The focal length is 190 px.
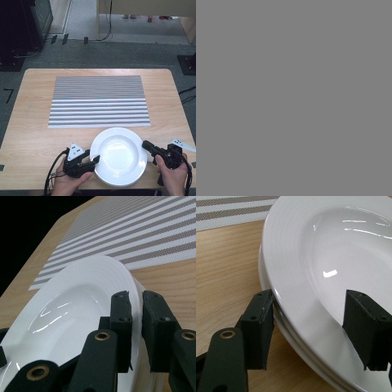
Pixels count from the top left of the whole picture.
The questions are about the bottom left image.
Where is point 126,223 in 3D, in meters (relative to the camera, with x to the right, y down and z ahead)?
(0.051, -0.129, 0.338)

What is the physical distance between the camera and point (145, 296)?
3.84 inches

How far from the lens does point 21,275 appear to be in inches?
22.94

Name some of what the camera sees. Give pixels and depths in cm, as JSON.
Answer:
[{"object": "plate", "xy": [80, 299], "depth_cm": 20.9}]

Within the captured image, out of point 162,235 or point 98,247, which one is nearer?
point 162,235

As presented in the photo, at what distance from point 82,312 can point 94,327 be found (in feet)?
0.086

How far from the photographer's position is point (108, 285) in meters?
0.168

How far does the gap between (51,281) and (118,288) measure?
0.384ft

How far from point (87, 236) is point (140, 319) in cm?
36.2

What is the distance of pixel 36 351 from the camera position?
0.742ft

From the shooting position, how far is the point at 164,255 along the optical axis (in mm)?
219

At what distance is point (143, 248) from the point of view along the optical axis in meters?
0.256

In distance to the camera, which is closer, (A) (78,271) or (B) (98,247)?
(A) (78,271)

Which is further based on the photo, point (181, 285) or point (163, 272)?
point (163, 272)

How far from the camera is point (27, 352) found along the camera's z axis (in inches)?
8.91

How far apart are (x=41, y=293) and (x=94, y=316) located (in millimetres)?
86

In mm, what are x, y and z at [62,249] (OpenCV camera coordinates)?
(-88, -111, 485)

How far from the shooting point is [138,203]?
13.94 inches
